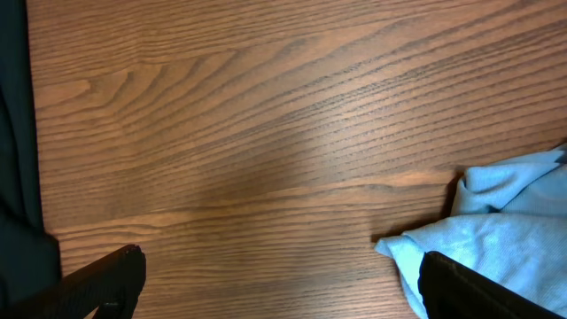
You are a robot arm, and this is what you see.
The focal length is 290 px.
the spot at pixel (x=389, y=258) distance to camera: 233 millimetres
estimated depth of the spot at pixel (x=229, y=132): 238 millimetres
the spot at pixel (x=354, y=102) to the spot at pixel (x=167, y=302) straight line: 231 millimetres
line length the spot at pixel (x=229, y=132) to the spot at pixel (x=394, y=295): 190 millimetres
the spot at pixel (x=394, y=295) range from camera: 233 millimetres
